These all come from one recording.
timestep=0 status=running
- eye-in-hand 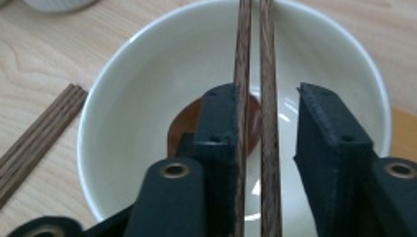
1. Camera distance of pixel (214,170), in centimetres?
About 7.8 centimeters
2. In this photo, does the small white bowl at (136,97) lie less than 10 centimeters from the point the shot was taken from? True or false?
False
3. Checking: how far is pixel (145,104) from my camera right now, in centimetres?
About 17.8 centimeters
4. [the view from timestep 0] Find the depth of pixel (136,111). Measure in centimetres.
About 17.5 centimeters
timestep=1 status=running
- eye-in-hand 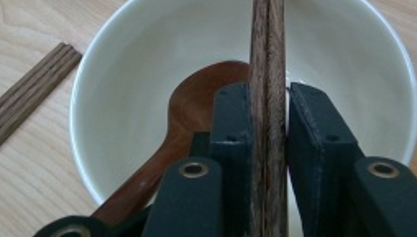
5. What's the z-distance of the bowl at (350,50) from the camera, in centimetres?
About 14.4 centimeters
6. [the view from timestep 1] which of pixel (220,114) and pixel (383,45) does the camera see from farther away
Pixel (383,45)
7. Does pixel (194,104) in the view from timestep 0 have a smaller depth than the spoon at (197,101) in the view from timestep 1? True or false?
False
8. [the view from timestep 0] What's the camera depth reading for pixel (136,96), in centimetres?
About 17.4 centimeters
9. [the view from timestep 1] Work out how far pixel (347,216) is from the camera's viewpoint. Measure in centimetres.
About 7.5 centimeters
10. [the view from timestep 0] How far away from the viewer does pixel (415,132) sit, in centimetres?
About 18.2 centimeters
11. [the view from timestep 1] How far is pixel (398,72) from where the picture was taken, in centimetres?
About 12.1 centimeters
